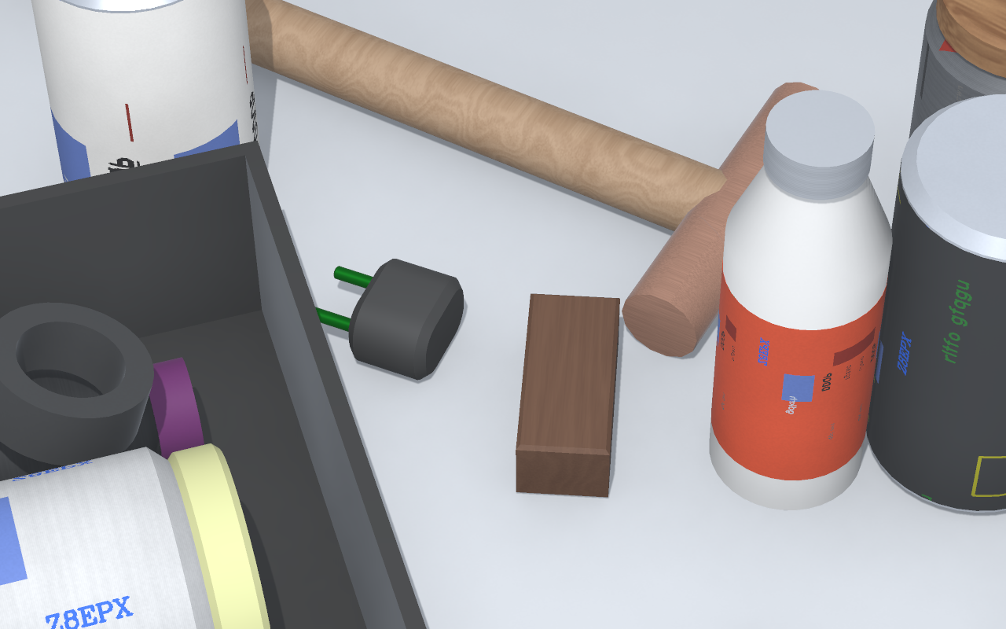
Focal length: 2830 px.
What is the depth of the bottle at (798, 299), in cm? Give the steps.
Physical size ≈ 4.7 cm
Opposite edges: (721, 289), (882, 310)
Apparent size = √((882 - 721)² + (310 - 289)²) = 162 px
Depth = focal length × physical size / apparent size = 2830 × 4.7 / 162 = 82.1 cm
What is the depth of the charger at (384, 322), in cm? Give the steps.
Physical size ≈ 3.5 cm
Opposite edges: (371, 364), (405, 261)
Apparent size = √((405 - 371)² + (364 - 261)²) = 108 px
Depth = focal length × physical size / apparent size = 2830 × 3.5 / 108 = 91.7 cm
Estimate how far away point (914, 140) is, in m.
0.808
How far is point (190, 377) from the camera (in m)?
0.905
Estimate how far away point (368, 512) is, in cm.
77.9
